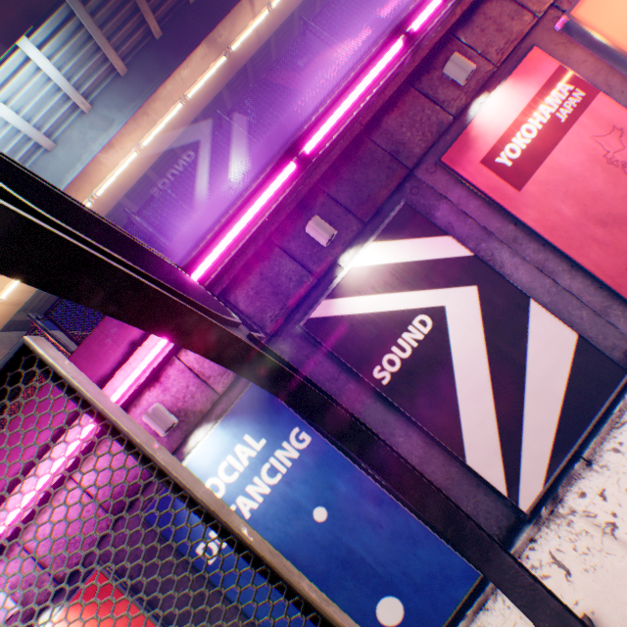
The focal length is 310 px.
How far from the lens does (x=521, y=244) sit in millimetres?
5133

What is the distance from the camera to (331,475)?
468cm

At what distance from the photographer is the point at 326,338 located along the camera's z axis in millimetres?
4883

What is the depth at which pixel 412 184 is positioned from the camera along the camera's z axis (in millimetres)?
5266

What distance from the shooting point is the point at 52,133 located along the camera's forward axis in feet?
34.3

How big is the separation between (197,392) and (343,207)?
3820mm

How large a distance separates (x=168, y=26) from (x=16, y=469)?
45.2ft

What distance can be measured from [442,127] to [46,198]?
5611 millimetres

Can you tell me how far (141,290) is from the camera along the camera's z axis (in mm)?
1920

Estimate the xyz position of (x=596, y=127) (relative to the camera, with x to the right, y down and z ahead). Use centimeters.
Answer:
(465, -305, 516)

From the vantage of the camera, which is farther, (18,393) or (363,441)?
(363,441)

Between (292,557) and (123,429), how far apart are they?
485 centimetres

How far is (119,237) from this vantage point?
3.03 m

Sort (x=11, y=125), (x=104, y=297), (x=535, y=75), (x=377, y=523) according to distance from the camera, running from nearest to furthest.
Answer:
1. (x=104, y=297)
2. (x=377, y=523)
3. (x=535, y=75)
4. (x=11, y=125)

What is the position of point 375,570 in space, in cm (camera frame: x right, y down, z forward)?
(90, 372, 454)

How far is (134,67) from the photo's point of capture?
1074cm

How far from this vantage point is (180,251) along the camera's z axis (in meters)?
5.23

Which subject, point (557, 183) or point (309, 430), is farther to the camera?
point (557, 183)

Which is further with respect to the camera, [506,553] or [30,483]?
[30,483]

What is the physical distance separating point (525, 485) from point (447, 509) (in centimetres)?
224

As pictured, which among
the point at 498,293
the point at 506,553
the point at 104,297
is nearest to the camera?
the point at 104,297

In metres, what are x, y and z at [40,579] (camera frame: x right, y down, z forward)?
(-4.09, 3.99, 4.70)

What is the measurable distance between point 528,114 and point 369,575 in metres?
7.64
